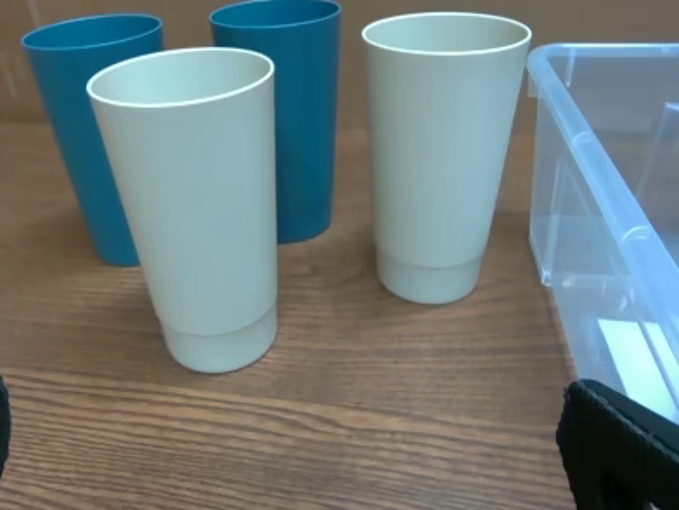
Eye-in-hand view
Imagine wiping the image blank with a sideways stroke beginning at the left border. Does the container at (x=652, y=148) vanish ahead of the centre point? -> no
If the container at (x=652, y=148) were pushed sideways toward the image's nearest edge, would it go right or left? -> right
